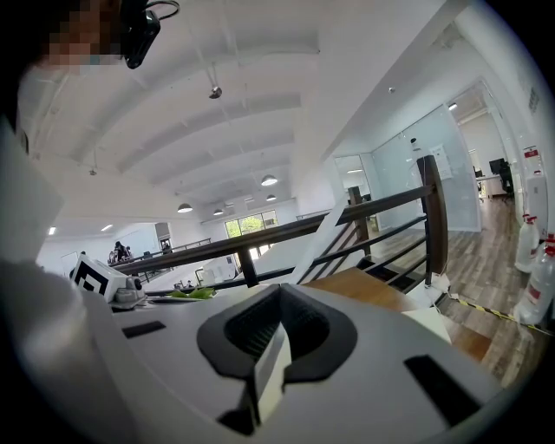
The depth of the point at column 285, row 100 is 2.38 metres.
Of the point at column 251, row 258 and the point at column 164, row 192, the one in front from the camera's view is the point at column 251, row 258.
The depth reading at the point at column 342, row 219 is 0.65 metres.
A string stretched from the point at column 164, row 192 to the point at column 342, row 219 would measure 5.80 metres.
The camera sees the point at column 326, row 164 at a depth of 3.14 metres.
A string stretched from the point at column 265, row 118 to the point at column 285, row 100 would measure 0.67 metres.
